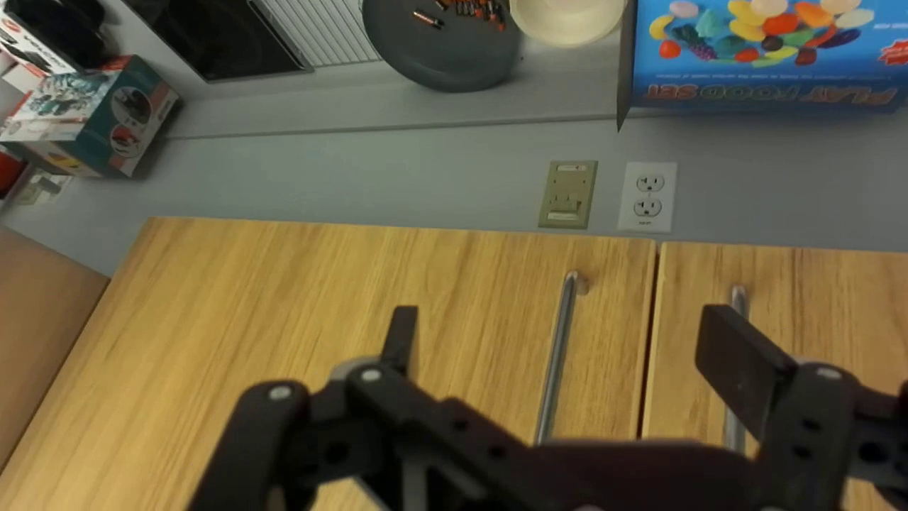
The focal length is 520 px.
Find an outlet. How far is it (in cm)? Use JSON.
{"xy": [650, 178], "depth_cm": 73.0}
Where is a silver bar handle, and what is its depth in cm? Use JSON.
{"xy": [575, 286], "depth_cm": 30.4}
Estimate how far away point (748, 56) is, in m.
0.55
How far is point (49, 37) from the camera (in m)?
1.10
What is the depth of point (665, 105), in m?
0.66
